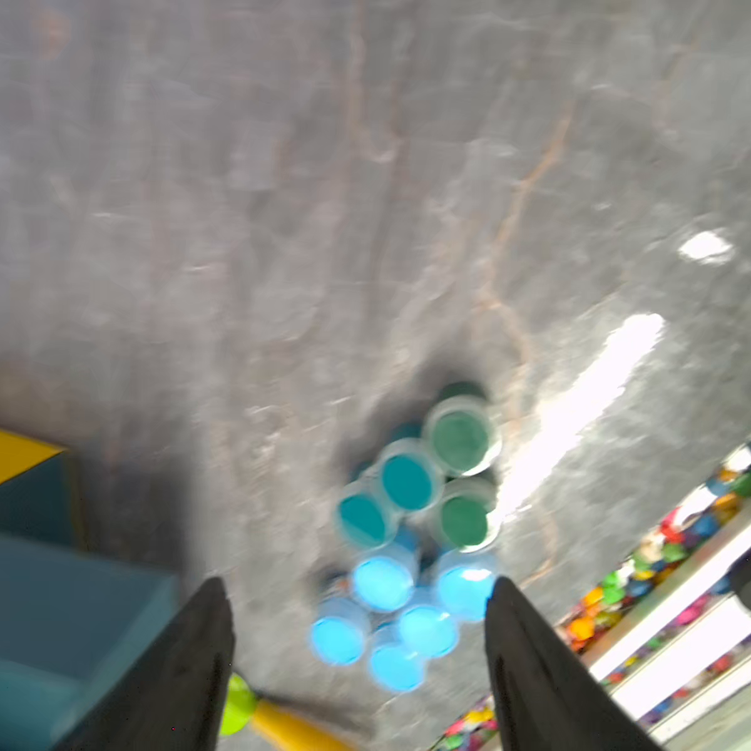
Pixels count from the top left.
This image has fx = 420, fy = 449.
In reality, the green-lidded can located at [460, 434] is 3.2 cm wide.
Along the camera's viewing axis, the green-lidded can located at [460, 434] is 19.2 cm out.
